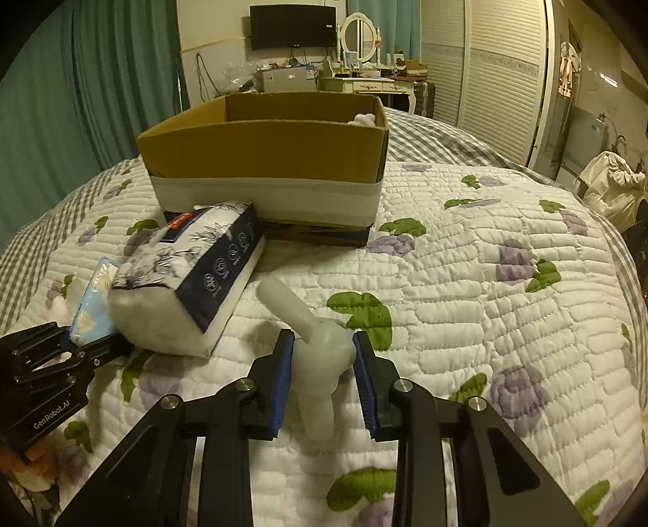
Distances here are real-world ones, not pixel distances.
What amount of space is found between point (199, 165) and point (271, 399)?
0.595ft

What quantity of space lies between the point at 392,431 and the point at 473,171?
15.32 inches

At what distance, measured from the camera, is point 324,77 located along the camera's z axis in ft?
5.45

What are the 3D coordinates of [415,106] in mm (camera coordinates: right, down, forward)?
(850, -1472, 1902)

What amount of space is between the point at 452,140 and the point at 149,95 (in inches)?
84.62

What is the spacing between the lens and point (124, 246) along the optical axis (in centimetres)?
23.0

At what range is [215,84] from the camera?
4.811ft

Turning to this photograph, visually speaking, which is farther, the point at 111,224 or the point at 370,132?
the point at 111,224

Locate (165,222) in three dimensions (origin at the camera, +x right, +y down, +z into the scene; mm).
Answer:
(-186, -50, 252)

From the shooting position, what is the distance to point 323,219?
0.668 ft

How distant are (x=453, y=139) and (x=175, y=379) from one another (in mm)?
507

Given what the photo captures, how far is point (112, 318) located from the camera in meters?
0.11

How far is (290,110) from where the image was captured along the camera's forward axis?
0.29m

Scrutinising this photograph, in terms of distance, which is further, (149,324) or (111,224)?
(111,224)

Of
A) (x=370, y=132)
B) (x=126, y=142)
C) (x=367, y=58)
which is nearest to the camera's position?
(x=370, y=132)

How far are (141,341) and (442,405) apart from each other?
0.16m

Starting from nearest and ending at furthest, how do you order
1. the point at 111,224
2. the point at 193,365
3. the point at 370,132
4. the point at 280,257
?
the point at 193,365, the point at 370,132, the point at 280,257, the point at 111,224

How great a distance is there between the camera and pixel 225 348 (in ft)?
0.45

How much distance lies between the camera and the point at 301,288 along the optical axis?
0.567 feet

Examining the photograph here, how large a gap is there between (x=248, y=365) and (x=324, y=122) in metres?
0.16

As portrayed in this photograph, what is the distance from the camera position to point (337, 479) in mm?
97

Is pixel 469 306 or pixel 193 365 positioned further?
pixel 469 306

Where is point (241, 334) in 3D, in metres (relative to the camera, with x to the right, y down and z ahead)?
(-0.051, 0.044, 0.146)
